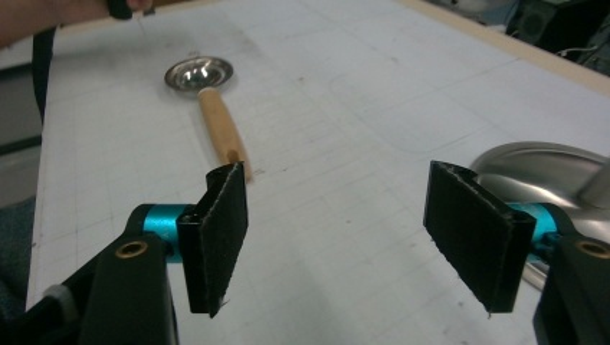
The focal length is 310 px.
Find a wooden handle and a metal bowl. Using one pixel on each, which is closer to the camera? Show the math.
Wooden handle: at (225, 138), depth ≈ 25.8 cm
Metal bowl: at (200, 72), depth ≈ 35.4 cm
Compare the depths: 25.8 < 35.4
Answer: wooden handle
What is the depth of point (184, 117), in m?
0.309
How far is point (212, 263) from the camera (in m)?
0.073
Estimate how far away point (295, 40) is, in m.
0.421
